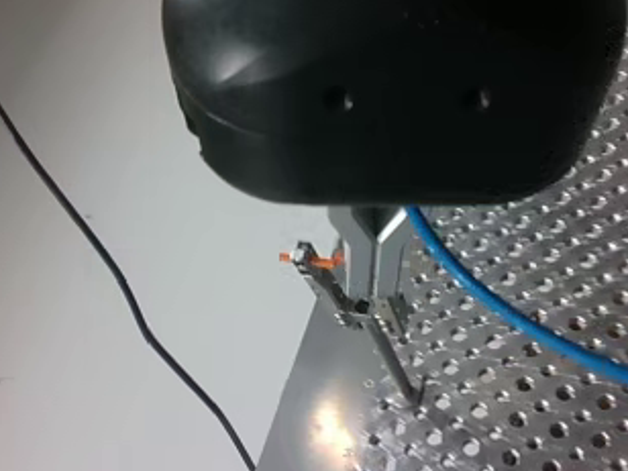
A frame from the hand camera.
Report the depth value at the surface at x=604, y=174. 38.1 centimetres
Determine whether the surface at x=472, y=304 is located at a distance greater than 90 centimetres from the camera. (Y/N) N
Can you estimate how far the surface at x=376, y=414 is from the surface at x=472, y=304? 8.6 centimetres
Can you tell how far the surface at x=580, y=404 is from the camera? 31.8 centimetres
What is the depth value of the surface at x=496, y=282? 36.4 centimetres
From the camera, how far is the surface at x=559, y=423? 31.7 centimetres
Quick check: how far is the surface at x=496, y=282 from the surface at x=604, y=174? 9.8 centimetres
